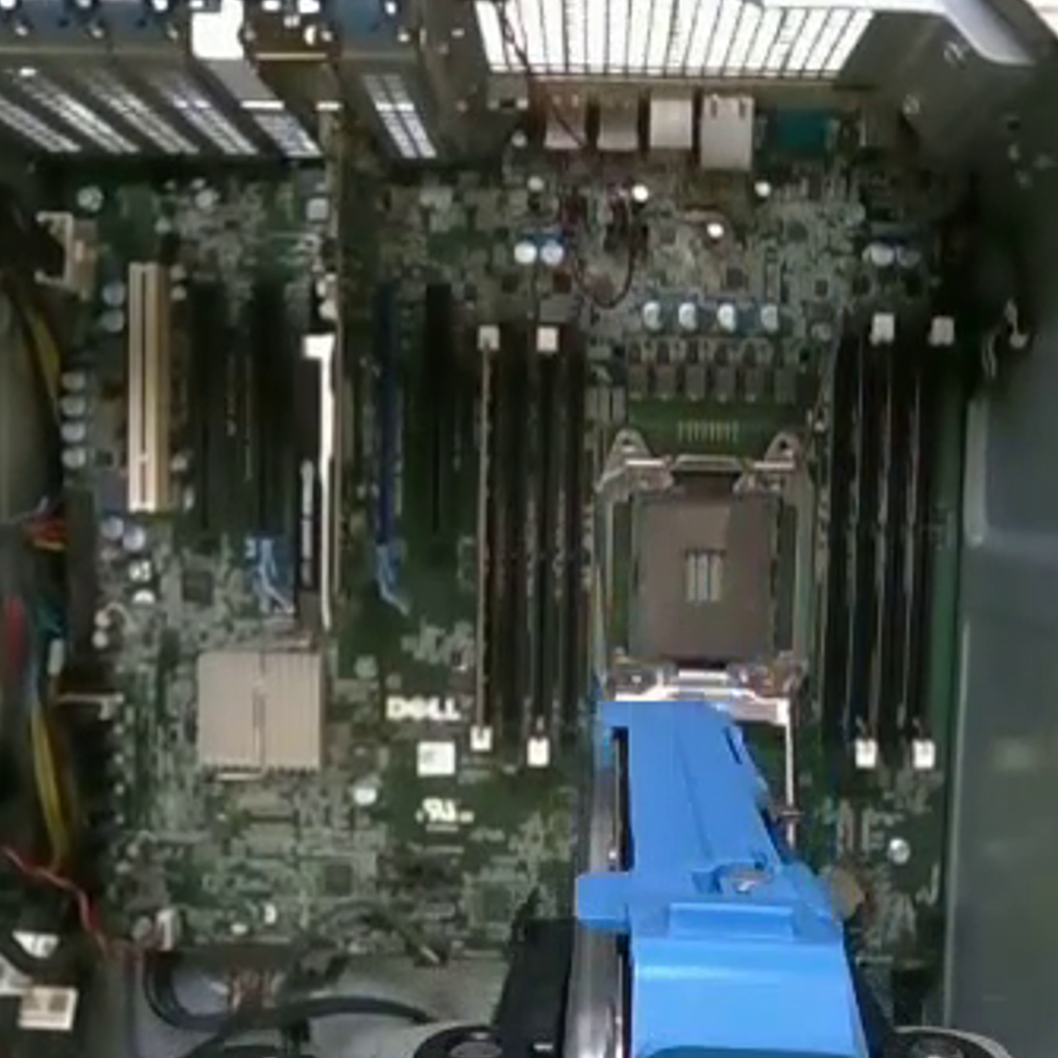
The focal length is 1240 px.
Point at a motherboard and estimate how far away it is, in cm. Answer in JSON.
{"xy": [456, 456], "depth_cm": 44.3}
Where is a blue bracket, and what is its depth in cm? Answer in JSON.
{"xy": [743, 1002], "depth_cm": 9.9}
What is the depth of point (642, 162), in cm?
43.3
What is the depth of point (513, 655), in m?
0.450
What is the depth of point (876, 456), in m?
0.445
